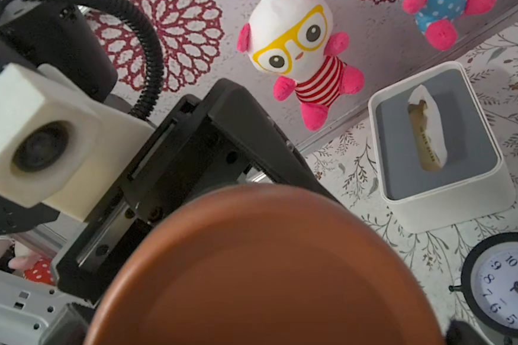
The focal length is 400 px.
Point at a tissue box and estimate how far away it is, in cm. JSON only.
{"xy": [437, 142], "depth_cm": 44.6}
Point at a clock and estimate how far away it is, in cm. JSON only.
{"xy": [514, 284], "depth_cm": 33.5}
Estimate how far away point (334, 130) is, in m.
0.646
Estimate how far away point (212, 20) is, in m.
0.613
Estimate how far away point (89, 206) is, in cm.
18.2
